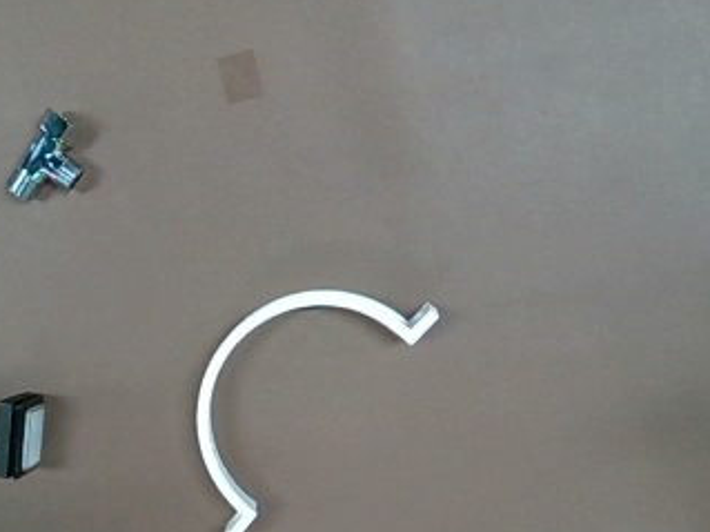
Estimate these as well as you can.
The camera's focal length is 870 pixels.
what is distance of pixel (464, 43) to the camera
approx. 56.1 cm

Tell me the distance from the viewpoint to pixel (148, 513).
approx. 55.6 cm

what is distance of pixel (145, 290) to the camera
approx. 54.9 cm

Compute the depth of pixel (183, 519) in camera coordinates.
approx. 55.9 cm

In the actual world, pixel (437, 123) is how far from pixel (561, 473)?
approx. 24.4 cm

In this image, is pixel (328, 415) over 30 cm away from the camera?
yes

